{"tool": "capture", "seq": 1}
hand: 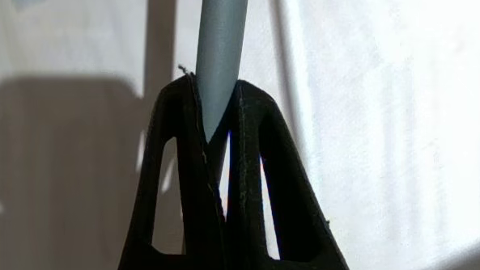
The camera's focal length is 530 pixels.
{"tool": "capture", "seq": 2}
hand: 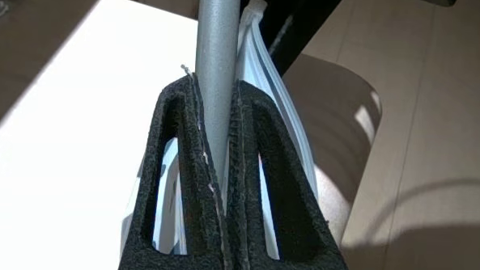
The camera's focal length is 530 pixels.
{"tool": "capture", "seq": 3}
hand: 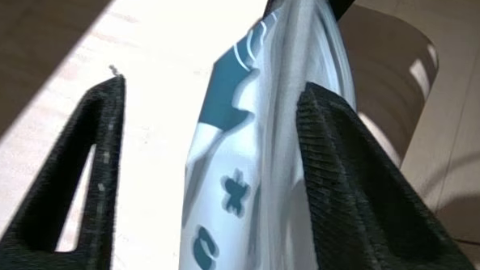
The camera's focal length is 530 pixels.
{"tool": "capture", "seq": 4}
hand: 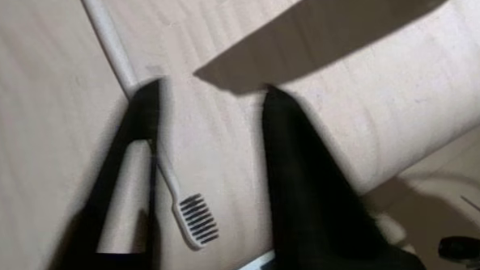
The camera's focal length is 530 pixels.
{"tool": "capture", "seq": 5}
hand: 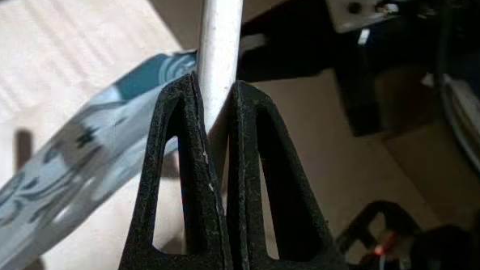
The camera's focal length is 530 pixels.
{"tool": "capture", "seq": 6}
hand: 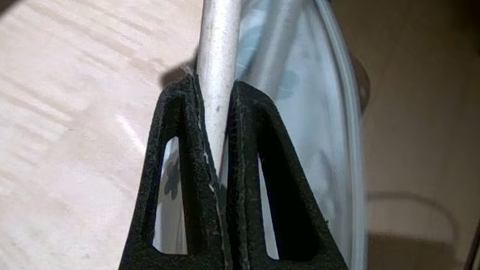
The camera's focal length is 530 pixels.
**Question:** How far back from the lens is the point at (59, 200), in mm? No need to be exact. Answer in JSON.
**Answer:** {"result_mm": 244}

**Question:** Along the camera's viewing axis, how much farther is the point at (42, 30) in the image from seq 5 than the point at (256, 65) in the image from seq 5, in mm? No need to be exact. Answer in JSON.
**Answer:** {"result_mm": 69}

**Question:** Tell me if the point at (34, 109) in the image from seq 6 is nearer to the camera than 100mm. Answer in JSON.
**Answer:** {"result": false}

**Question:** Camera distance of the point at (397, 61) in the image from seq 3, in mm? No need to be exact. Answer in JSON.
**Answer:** {"result_mm": 331}

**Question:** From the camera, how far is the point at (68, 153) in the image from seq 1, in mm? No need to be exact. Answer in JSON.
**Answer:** {"result_mm": 183}

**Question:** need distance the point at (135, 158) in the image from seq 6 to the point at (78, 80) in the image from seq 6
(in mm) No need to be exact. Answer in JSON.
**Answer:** {"result_mm": 56}

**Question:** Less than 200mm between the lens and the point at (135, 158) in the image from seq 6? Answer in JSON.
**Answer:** {"result": false}

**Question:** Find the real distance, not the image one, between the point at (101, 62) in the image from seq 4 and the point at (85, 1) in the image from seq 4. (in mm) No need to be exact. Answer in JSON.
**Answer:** {"result_mm": 36}

